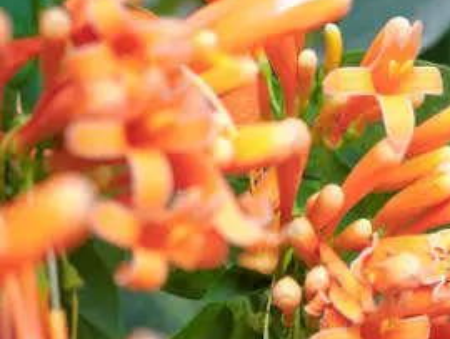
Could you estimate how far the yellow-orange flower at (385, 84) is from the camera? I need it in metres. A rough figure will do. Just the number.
0.33
